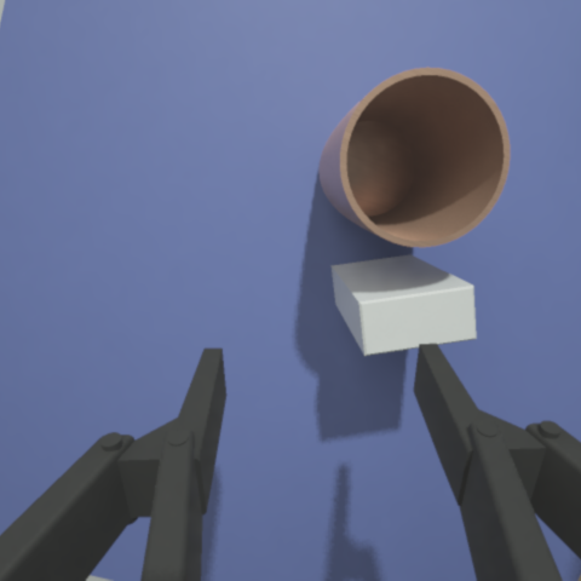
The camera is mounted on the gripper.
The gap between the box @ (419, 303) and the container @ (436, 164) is 1.8 cm.
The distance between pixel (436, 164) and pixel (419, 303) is 7.5 cm.
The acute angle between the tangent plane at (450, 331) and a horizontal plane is 0 degrees.
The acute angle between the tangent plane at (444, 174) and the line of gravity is 2 degrees.
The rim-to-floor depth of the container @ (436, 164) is 8.9 cm.
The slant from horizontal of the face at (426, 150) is 87 degrees.
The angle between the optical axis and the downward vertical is 13 degrees.
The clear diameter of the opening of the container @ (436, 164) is 5.1 cm.
